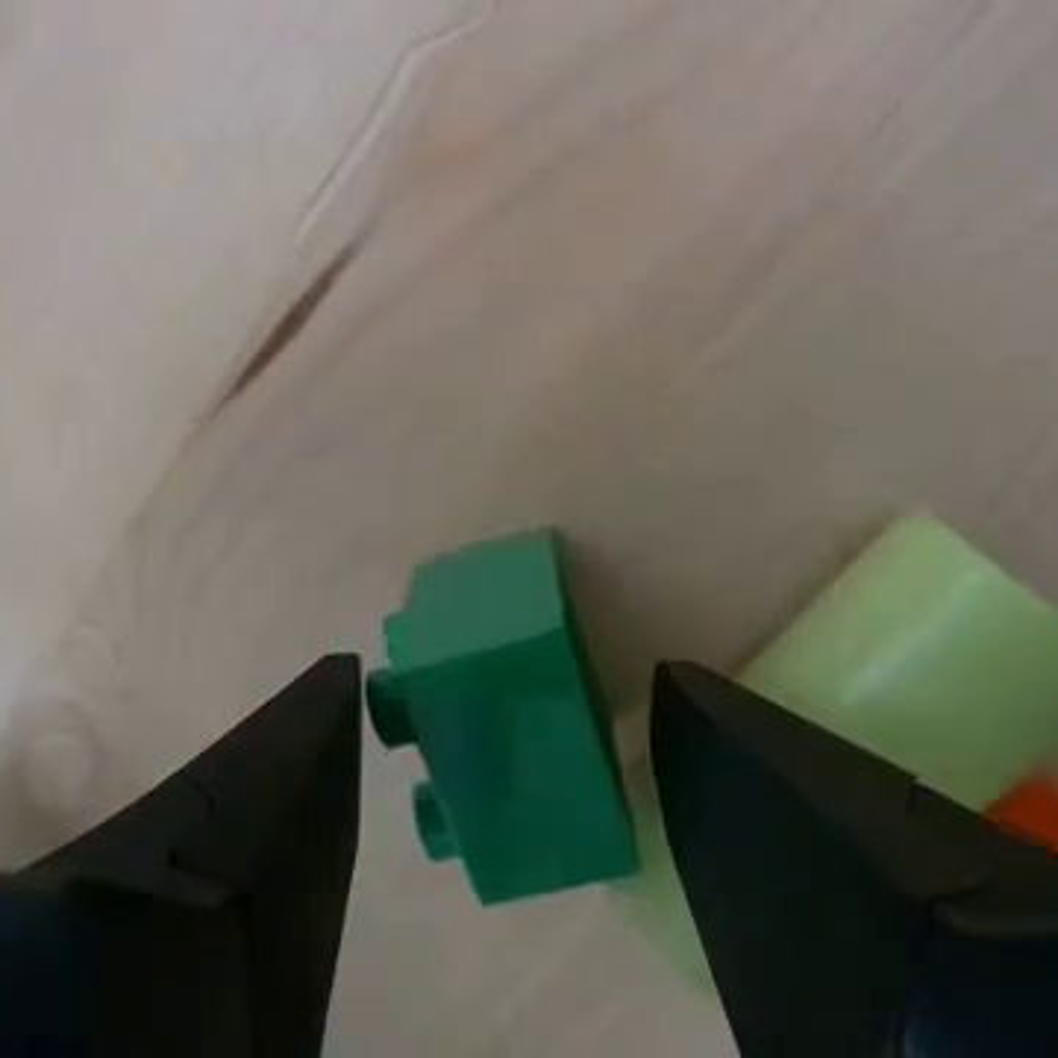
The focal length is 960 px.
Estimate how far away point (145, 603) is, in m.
0.137
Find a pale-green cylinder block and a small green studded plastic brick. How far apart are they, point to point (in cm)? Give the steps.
Pale-green cylinder block: at (918, 648), depth ≈ 10.8 cm
Small green studded plastic brick: at (509, 721), depth ≈ 10.4 cm
Gap in the image plane ≈ 4.8 cm
Depth gap = 10.8 − 10.4 = 0.4 cm
Straight-line distance = √(gap in the image plane² + depth gap²) = √(4.8² + 0.4²) = 4.8 cm
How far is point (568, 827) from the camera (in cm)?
10.6
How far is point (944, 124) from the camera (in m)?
0.108
